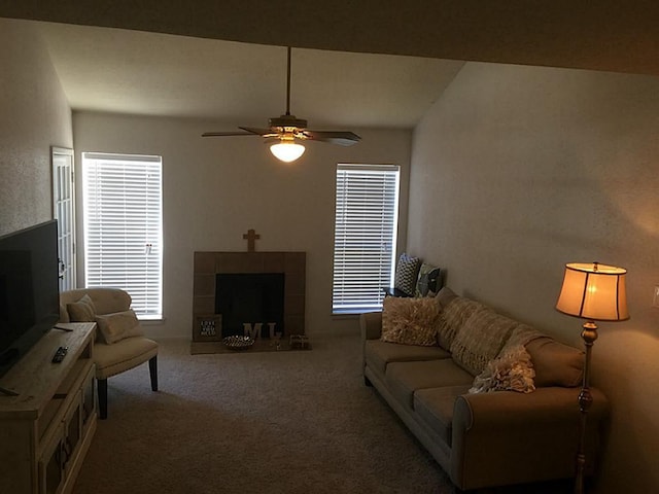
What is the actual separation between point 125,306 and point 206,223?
1.49 meters

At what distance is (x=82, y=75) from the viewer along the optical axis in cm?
474

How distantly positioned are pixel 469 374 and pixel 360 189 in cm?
298

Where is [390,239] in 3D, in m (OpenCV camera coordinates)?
(0.75, -0.09, 6.52)

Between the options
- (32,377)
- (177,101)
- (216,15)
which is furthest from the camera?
(177,101)

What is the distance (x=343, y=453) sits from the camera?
360 centimetres

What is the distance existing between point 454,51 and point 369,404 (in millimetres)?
3031

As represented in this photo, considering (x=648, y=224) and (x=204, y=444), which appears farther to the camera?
(x=204, y=444)

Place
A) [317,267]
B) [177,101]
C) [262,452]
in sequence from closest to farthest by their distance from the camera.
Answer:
[262,452] → [177,101] → [317,267]

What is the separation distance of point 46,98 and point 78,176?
1269 mm

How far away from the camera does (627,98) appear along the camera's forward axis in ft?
9.89

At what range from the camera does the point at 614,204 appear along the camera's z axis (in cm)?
310

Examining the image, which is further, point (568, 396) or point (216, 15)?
point (568, 396)

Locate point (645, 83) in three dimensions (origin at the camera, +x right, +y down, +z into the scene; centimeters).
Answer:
(172, -89, 290)

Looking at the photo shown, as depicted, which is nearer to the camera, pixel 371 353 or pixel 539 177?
pixel 539 177

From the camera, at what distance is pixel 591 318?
8.85 ft

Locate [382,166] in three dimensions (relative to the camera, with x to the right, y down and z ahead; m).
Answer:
(0.63, -0.96, 6.32)

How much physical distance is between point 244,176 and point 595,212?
3.78 meters

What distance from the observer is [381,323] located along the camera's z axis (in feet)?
15.6

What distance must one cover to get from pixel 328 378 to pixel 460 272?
62.0 inches

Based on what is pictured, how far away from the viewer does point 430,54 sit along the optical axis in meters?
2.27

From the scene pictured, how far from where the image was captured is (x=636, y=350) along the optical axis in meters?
2.95

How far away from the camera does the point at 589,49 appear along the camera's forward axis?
6.91 feet
